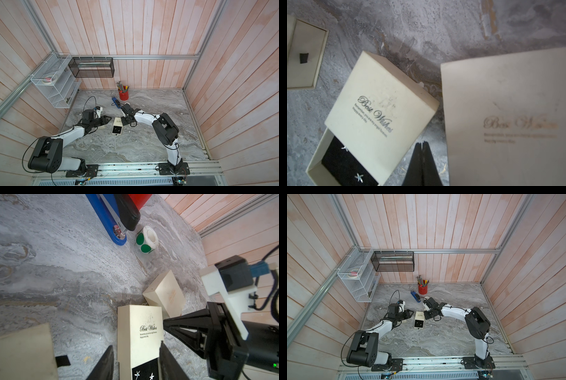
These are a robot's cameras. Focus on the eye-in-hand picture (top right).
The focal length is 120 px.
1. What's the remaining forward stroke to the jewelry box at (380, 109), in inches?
Around 0.6 inches.
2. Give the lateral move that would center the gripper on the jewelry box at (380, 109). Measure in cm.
3.6 centimeters left.
